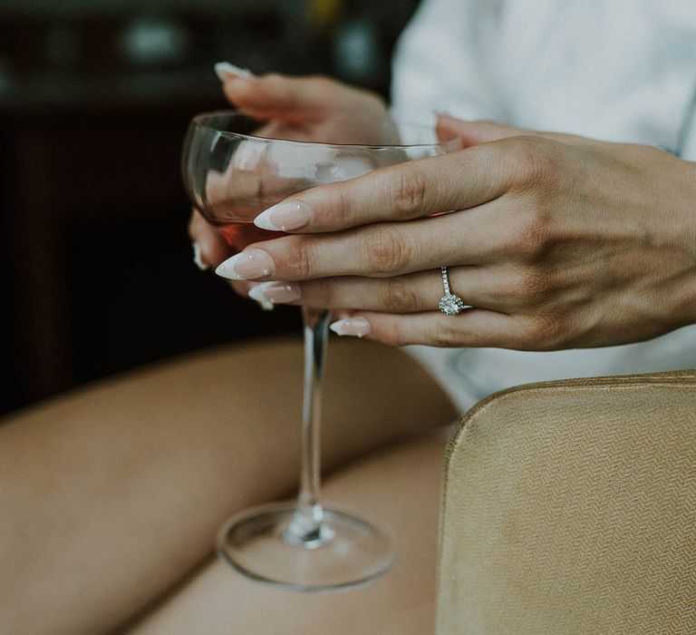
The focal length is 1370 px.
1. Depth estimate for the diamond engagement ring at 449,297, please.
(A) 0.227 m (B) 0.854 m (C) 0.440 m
(C)
